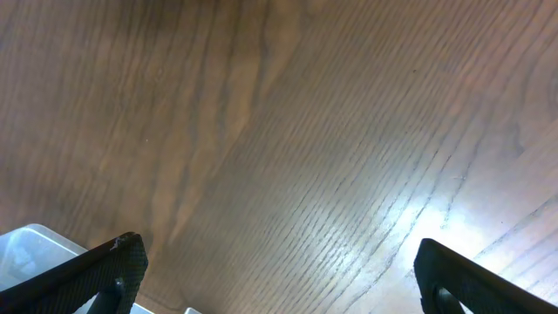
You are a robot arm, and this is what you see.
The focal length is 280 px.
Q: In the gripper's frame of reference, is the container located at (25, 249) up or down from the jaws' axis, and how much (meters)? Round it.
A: down: 0.12
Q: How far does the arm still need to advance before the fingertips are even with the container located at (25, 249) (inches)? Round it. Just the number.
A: 5
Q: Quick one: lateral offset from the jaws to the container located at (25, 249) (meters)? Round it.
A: left: 0.24
